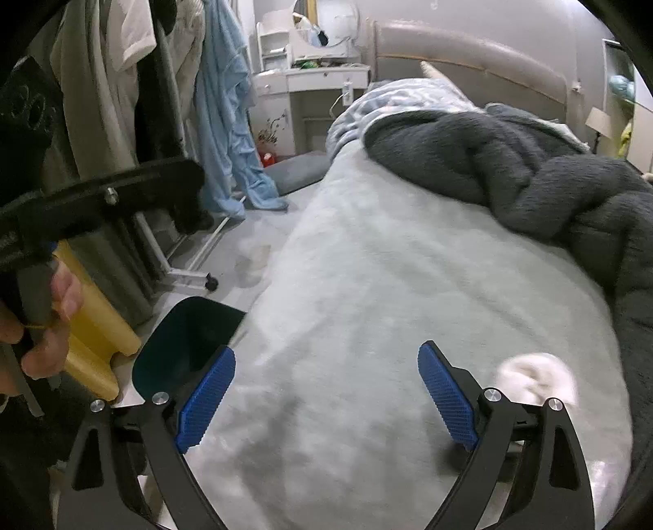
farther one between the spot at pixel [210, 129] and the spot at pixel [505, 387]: The spot at pixel [210, 129].
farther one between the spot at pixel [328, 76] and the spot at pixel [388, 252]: The spot at pixel [328, 76].
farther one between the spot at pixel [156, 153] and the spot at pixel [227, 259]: The spot at pixel [227, 259].
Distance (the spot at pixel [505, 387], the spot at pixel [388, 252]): 16 cm.
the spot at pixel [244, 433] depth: 13 cm.
